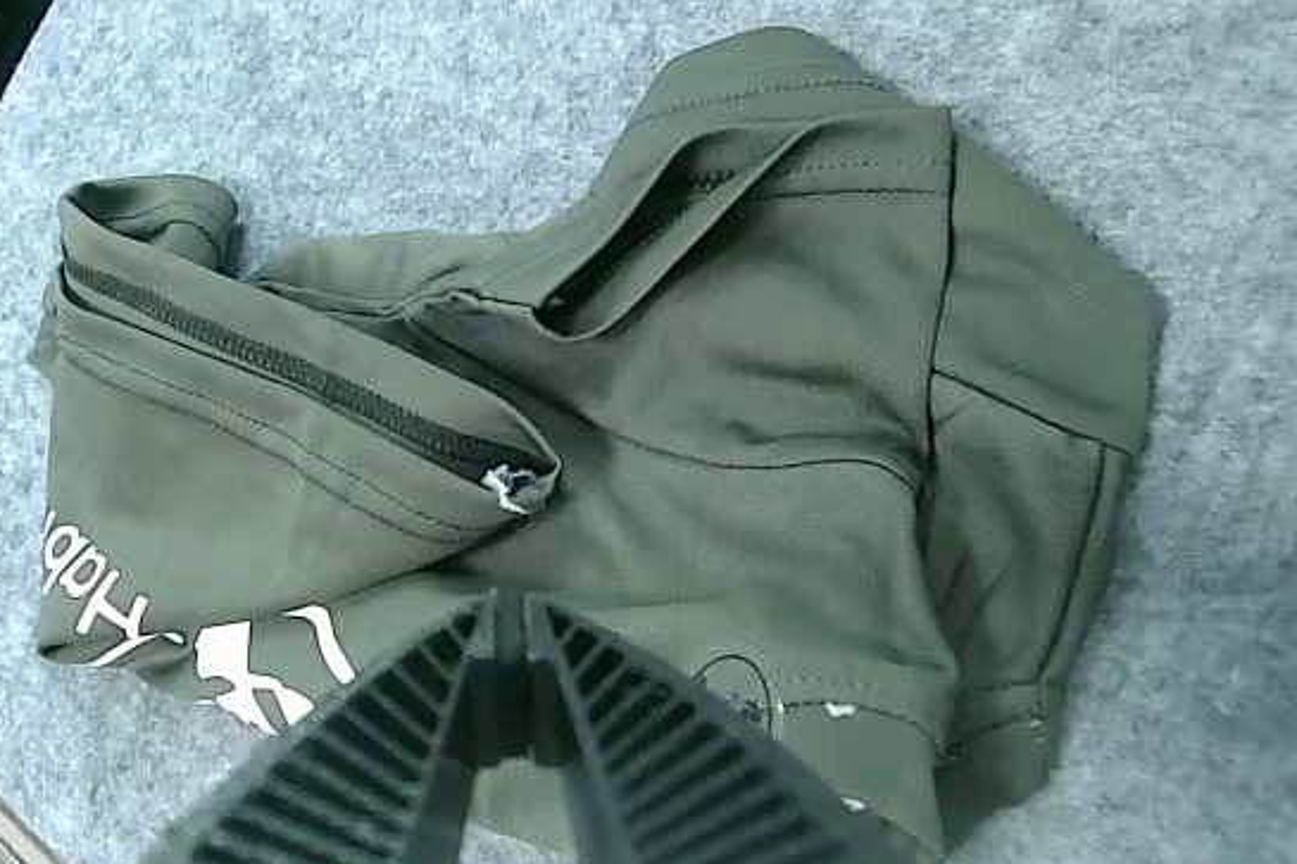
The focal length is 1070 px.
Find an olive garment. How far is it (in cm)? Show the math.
Location: (796, 405)
Edges: (50, 290), (1118, 491)
Size in pixels = √((1118 − 50)² + (491 − 290)²) = 1087 px
Real size ≈ 26.1 cm
Distance = focal length × real size / size in pixels = 1070 × 26.1 / 1087 = 25.7 cm
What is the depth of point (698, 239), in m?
0.245
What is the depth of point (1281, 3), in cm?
21.9
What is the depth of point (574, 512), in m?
0.251
